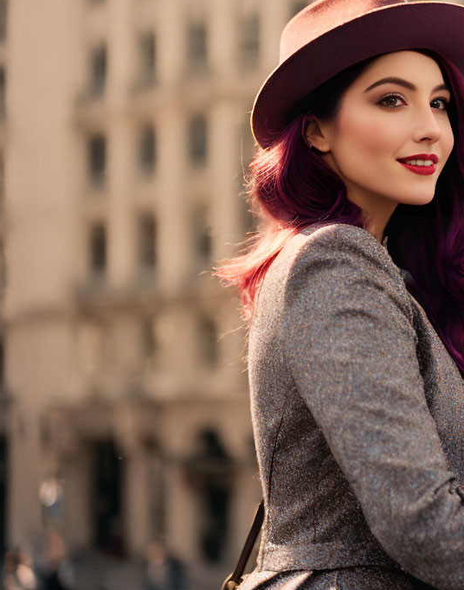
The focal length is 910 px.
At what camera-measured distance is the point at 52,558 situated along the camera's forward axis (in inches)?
647

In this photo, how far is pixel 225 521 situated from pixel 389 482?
83.1 ft

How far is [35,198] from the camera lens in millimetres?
29285

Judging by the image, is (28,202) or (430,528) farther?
(28,202)

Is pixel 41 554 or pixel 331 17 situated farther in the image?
pixel 41 554

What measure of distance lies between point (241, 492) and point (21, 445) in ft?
27.1

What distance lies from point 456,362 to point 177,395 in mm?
24447

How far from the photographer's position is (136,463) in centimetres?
2690

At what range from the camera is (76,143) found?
2876 cm

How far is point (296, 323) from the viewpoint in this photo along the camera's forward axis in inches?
55.0

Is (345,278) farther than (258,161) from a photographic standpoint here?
No

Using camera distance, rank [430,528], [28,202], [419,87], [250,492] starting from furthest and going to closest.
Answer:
[28,202]
[250,492]
[419,87]
[430,528]

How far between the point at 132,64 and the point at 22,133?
461 centimetres

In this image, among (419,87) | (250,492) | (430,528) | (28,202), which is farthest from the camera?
(28,202)

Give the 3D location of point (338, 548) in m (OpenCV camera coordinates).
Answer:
(0.17, 0.41, 1.47)

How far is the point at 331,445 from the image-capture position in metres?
1.33

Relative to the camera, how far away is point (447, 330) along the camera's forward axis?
73.5 inches

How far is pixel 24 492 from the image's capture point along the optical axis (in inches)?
1137

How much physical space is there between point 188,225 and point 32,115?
22.9 ft

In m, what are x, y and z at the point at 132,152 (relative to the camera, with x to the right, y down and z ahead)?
(-3.05, -4.38, 27.90)

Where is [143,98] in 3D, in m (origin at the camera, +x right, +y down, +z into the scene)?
(-2.68, -5.96, 27.37)

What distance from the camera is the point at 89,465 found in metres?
28.6

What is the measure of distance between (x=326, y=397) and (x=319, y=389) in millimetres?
17
